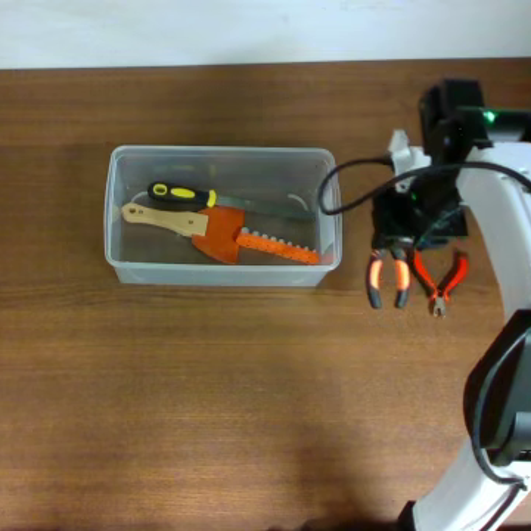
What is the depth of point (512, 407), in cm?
48.3
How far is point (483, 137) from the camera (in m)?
0.59
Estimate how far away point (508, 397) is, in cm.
48.0
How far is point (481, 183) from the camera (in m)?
0.58
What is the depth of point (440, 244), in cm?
78.4
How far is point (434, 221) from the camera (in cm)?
72.9
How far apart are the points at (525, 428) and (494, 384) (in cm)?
3.7
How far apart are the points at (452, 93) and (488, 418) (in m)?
0.34
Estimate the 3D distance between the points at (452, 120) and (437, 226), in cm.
14.5
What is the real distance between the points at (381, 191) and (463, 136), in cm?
17.7
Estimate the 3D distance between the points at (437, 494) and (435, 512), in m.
0.02
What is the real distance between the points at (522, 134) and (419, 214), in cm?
15.7
